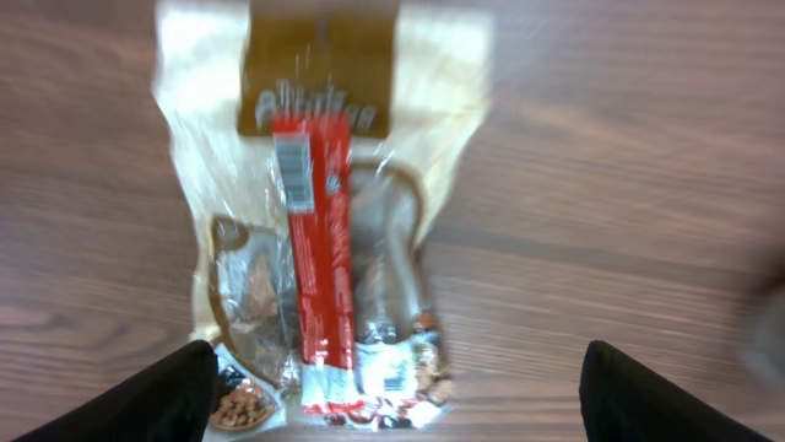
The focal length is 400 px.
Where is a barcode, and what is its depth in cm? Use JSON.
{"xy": [292, 146], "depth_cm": 17.4}
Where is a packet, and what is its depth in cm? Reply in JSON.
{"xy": [412, 109], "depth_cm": 18.0}
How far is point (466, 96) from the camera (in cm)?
18.4
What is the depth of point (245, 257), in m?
0.212
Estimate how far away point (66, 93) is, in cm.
20.0
